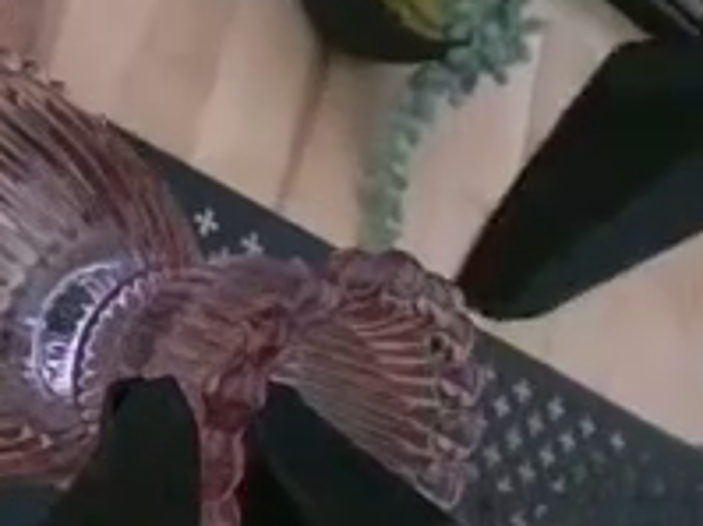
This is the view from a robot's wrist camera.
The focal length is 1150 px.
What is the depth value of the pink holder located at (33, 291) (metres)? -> 0.134 m
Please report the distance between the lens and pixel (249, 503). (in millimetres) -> 91 mm
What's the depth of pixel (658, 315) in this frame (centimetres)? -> 68.2 cm
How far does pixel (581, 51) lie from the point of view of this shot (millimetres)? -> 678 mm
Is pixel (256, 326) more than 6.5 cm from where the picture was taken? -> Yes
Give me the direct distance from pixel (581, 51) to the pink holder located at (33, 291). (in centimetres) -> 58.0 cm
